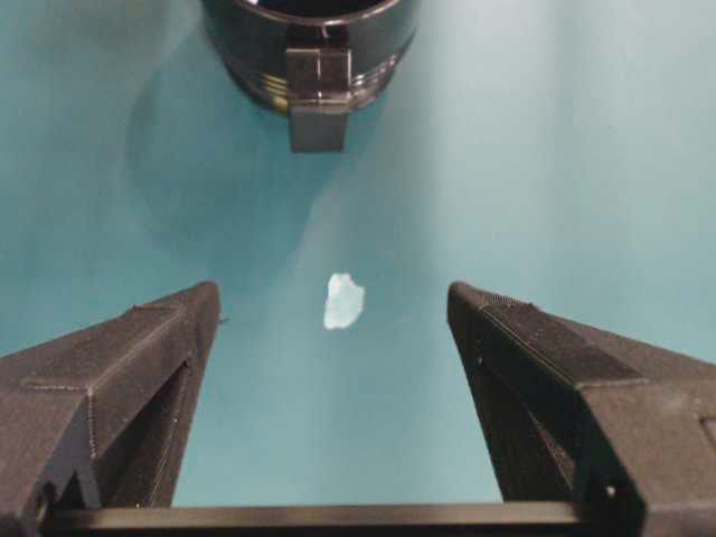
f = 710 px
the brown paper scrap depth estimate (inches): Not in this picture
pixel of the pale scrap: column 344, row 300
